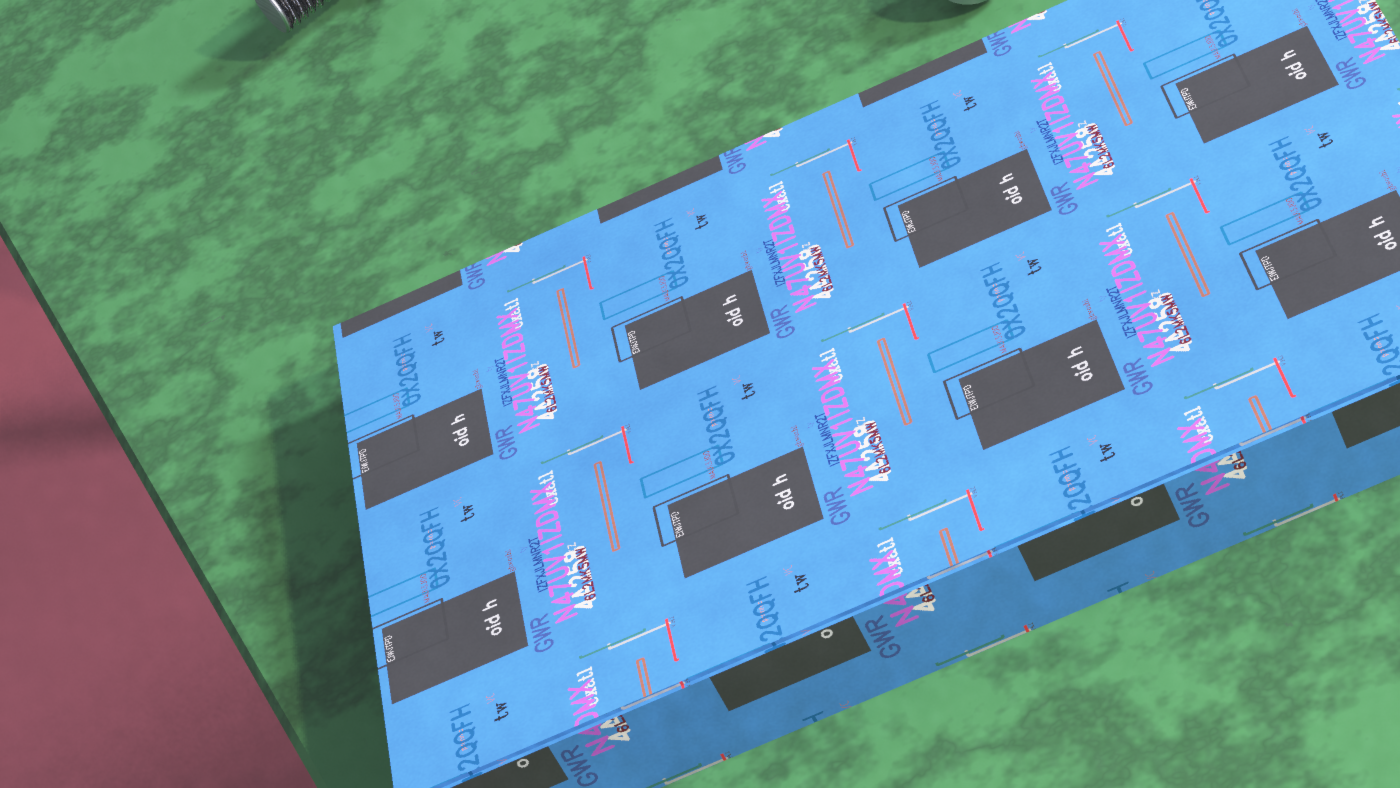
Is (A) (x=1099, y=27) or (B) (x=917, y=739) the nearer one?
(B) (x=917, y=739)

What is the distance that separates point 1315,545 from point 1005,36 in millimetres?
172

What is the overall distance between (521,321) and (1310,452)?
0.20 meters

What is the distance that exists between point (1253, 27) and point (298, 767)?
1076mm

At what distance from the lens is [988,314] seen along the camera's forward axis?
2.617ft

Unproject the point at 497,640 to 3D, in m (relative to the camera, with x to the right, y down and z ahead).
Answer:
(-0.041, 0.049, 0.784)

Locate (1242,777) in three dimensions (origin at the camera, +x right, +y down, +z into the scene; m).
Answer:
(0.098, 0.069, 0.706)

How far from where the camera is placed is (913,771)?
74.1 centimetres

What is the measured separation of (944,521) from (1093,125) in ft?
0.38

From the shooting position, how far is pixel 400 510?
82.8 centimetres

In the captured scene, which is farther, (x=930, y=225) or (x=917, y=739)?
(x=930, y=225)

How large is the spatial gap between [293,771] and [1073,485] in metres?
1.13

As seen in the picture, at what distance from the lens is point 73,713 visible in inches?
76.16

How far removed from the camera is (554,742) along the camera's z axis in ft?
2.48

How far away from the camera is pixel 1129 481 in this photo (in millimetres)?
743

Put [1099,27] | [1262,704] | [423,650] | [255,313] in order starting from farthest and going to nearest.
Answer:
1. [255,313]
2. [1099,27]
3. [423,650]
4. [1262,704]

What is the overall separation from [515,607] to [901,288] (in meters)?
0.11

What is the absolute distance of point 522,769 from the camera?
758 mm

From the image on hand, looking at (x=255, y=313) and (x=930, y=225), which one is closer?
(x=930, y=225)

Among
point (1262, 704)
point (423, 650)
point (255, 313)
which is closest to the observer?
point (1262, 704)

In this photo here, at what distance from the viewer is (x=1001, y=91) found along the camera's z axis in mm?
853

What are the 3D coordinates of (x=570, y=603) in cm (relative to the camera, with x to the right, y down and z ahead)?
(-2.6, 4.2, 78.3)

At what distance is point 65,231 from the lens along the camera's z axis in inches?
39.88
